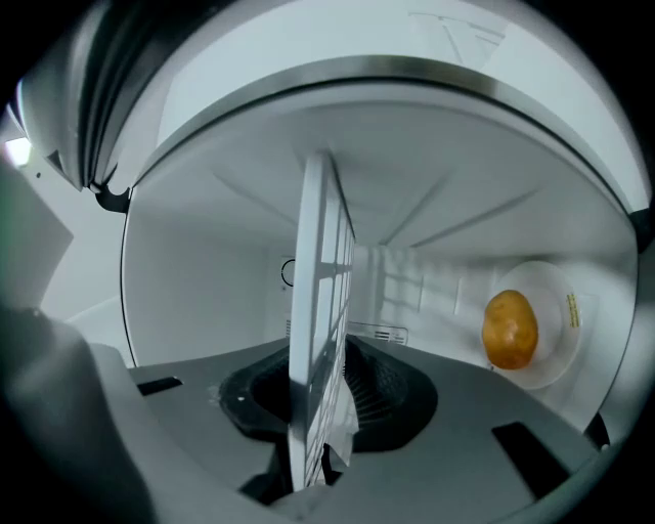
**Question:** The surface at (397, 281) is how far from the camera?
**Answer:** 0.218 metres.

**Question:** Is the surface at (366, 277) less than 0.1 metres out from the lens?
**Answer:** No.

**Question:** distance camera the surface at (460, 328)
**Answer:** 0.189 metres.

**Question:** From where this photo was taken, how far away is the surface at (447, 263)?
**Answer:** 0.197 metres.

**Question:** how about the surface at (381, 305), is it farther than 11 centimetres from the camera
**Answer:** Yes.

